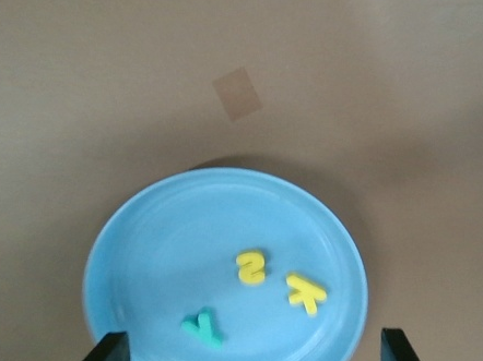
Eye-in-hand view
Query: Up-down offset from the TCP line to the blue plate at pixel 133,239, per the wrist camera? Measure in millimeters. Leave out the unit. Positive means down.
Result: -8
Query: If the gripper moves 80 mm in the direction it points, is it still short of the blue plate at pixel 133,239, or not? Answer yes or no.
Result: yes
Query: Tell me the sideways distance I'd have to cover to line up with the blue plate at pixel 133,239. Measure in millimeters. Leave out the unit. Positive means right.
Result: -95
